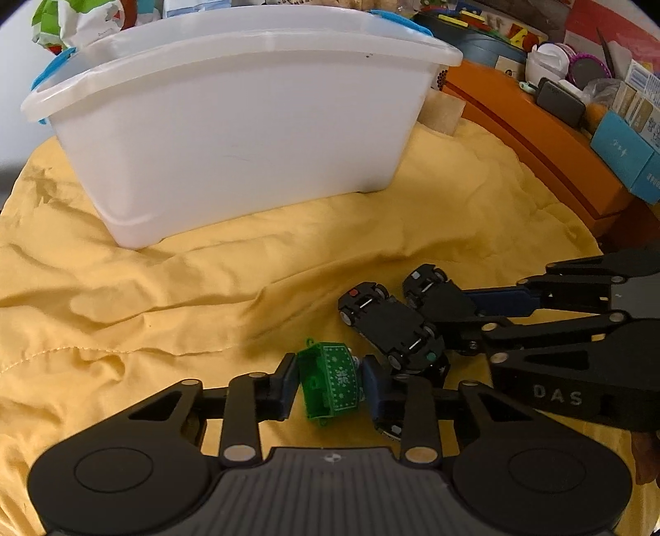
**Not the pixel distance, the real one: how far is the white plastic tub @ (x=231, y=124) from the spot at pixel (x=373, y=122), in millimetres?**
Roughly 98 mm in a straight line.

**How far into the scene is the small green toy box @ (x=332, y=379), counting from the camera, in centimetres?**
Roughly 13.5 cm from the viewpoint.

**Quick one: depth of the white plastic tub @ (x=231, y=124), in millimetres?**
Roughly 149 mm from the viewpoint.

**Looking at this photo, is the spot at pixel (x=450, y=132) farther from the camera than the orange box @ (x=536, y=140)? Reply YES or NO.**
YES

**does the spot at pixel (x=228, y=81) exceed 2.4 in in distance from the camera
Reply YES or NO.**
YES

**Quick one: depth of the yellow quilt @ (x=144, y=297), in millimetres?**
I'd say 166 mm.

